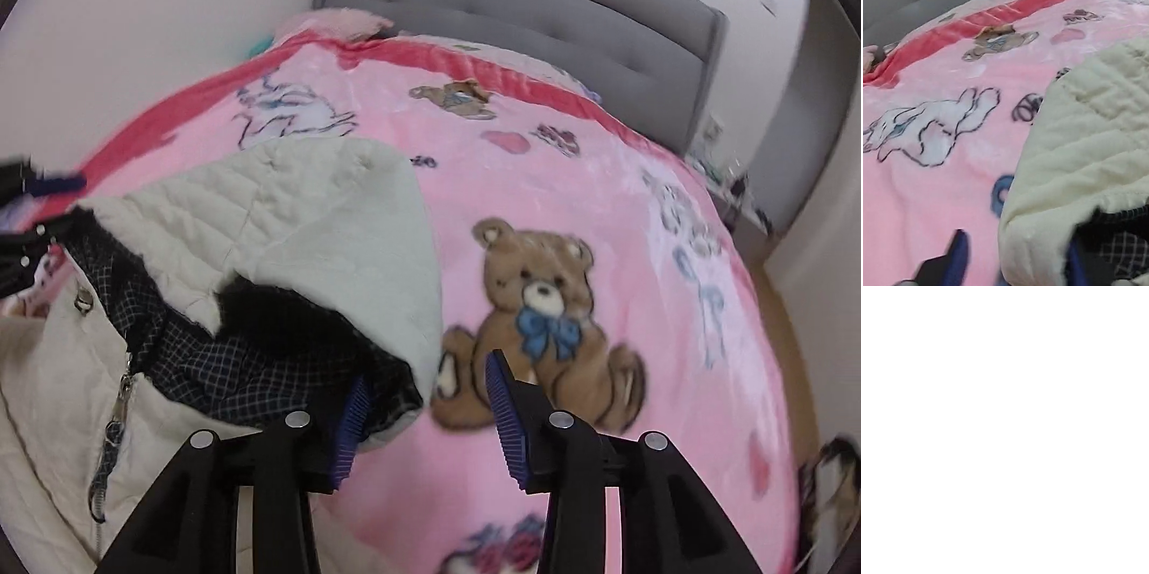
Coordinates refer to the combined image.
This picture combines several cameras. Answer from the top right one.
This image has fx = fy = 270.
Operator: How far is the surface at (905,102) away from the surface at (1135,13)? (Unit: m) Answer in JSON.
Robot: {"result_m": 0.570}
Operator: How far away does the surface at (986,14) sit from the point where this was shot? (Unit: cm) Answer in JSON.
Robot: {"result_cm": 81.3}
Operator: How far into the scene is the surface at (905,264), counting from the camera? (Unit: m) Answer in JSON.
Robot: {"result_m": 0.236}
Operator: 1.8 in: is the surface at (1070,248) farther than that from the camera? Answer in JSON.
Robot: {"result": true}
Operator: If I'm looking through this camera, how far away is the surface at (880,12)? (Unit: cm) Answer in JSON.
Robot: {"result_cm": 99.4}
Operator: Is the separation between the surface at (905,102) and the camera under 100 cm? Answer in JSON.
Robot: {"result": true}
